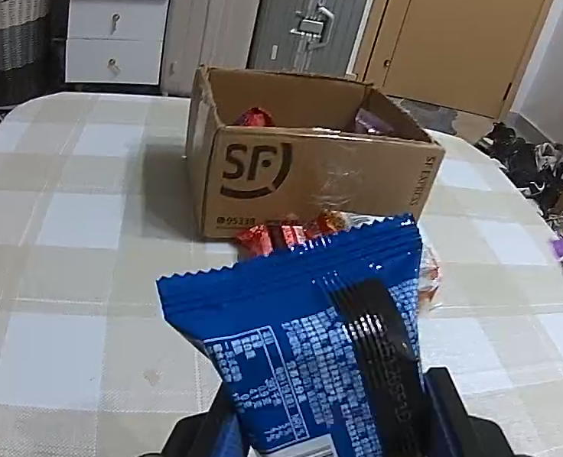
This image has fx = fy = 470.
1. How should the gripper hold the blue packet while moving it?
Grip it gently but securely so the packet isn't crushed or dropped.
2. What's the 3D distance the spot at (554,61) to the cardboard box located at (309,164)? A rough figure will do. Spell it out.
Three thousand forty-three millimetres
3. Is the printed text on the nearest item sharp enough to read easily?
No, it's blurry
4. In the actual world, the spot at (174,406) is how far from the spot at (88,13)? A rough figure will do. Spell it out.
One thousand eight hundred nineteen millimetres
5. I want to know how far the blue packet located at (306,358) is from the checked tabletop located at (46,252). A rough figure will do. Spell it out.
Three hundred five millimetres
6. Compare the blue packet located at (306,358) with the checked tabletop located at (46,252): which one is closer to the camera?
The blue packet
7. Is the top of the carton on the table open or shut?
Open
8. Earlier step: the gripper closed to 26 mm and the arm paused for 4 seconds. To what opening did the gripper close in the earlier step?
26 mm
